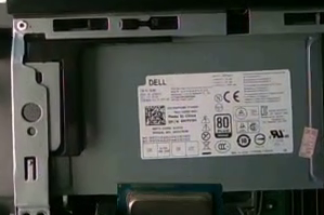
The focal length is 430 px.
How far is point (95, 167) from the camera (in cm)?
21.8
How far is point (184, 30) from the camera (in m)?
0.208
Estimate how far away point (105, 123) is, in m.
0.218
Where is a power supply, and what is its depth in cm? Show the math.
Pixel: (200, 109)
Edge pixels: (86, 117), (317, 110)
Apparent size = √((317 − 86)² + (117 − 110)²) = 231 px
Physical size ≈ 11.7 cm
Distance = focal length × physical size ÷ apparent size = 430 × 11.7 ÷ 231 = 21.8 cm
